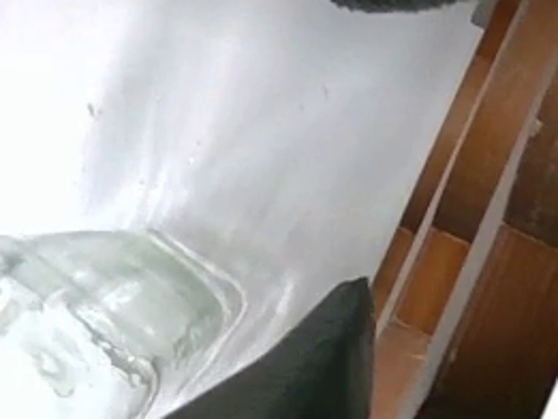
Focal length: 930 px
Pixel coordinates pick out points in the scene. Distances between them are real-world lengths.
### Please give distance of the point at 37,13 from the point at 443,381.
approximately 12.1 in

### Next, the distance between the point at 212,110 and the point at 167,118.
approximately 0.7 in

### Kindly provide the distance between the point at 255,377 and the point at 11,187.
approximately 11.8 in

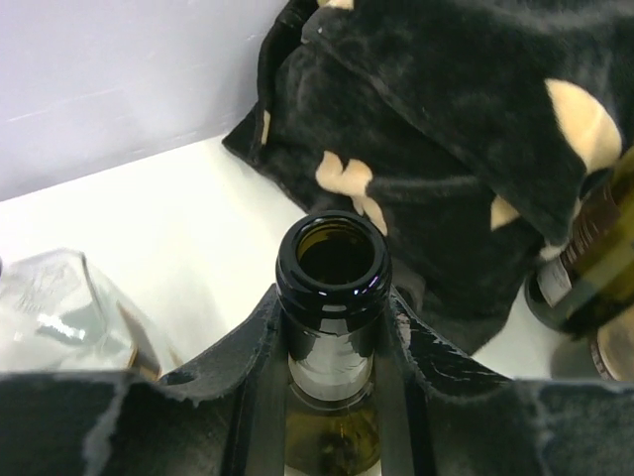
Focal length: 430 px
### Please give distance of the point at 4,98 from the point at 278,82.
approximately 10.4 in

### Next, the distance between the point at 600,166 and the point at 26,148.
approximately 21.2 in

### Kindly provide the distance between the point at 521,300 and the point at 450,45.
approximately 9.6 in

